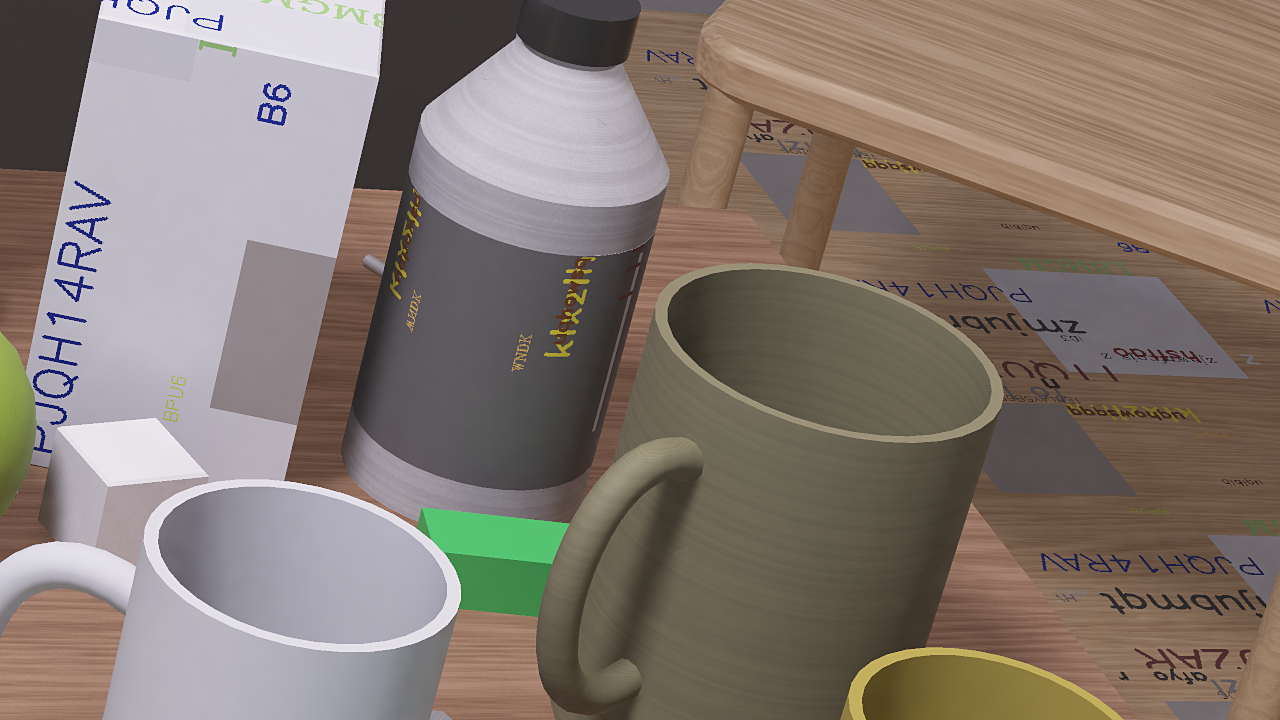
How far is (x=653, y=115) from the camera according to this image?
11.445 ft

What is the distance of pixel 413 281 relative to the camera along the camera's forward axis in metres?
1.154

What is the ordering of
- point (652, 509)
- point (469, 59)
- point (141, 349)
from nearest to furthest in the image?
point (652, 509) → point (141, 349) → point (469, 59)

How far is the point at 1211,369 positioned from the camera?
3321mm

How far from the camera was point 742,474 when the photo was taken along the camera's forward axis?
104.0 cm

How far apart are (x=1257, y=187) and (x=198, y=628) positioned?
5.195 feet

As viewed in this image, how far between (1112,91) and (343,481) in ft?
4.505

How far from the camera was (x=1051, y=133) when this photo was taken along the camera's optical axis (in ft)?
7.954

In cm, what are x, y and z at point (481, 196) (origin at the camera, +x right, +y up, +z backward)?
(-4.0, 4.2, -113.3)

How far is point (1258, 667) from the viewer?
246.6 cm

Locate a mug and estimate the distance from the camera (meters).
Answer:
[767,503], 1.041 meters

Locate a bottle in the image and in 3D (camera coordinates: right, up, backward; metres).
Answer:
(511, 276), at (-0.033, 0.021, -1.140)

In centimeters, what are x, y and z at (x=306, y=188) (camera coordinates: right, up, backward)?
(-8.3, 4.3, -111.6)

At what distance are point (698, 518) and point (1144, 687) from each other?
1.852 metres

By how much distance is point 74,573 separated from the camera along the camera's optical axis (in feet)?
3.089

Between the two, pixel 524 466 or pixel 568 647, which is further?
pixel 524 466

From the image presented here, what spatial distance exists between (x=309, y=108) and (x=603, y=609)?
0.477ft

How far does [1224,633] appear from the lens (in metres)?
2.958

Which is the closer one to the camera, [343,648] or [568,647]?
[343,648]
